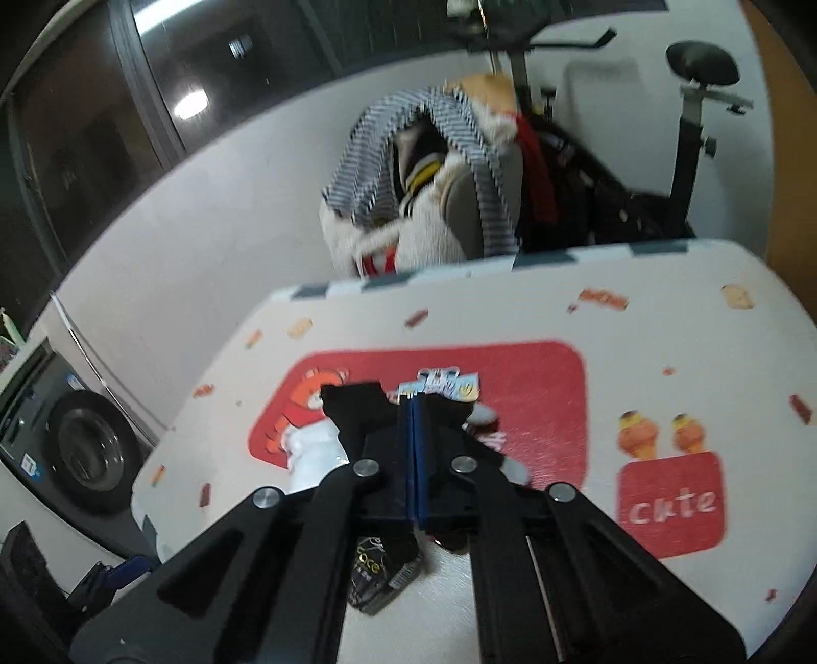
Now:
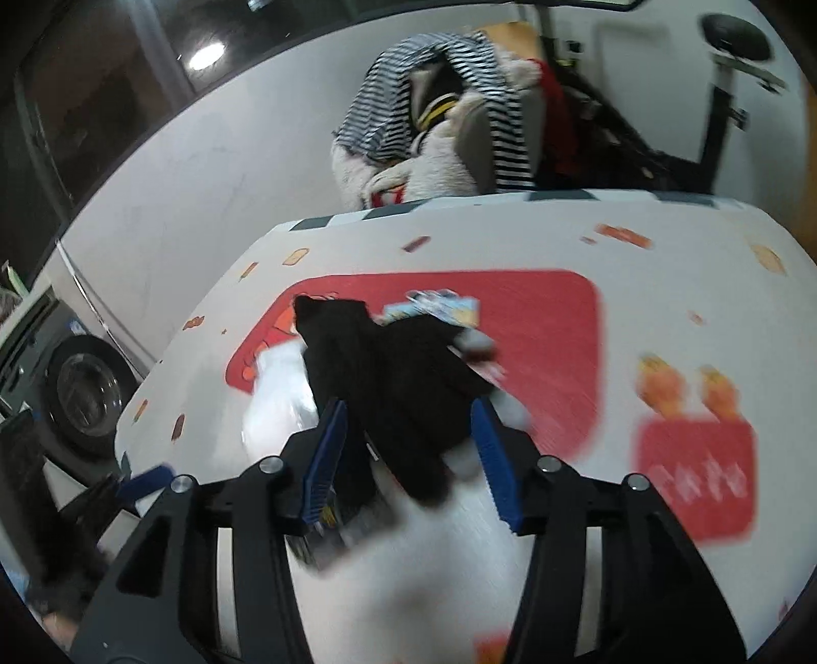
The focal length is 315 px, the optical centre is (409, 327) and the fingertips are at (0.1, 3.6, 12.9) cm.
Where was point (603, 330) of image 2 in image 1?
[588, 392]
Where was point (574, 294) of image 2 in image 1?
[562, 361]
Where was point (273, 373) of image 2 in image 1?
[314, 457]
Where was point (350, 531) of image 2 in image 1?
[396, 579]
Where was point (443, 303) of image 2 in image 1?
[449, 381]
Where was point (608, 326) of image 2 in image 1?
[592, 389]
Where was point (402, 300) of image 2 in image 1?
[411, 379]
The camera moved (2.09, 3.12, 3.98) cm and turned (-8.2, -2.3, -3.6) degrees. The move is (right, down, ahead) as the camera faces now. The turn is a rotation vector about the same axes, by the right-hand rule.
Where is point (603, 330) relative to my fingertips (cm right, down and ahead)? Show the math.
Same point in image 1: (588, 392)
Lens distortion: too large to triangulate
Depth by eye ≈ 19.6 cm
Right of the camera ≈ 14.0 cm
Down from the camera ≈ 0.2 cm
Offset = (right, down, depth) − fingertips = (14.0, 0.2, 19.6) − (0.1, 3.6, 12.9) = (13.9, -3.4, 6.7) cm
Between the fingers? no
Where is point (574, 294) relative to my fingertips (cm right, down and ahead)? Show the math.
Same point in image 1: (562, 361)
Lens distortion: too large to triangulate
Depth by eye ≈ 23.0 cm
Right of the camera ≈ 13.4 cm
Down from the camera ≈ -2.7 cm
Offset = (right, down, depth) − fingertips = (13.4, -2.7, 23.0) − (0.1, 3.6, 12.9) = (13.3, -6.3, 10.1) cm
Between the fingers? no
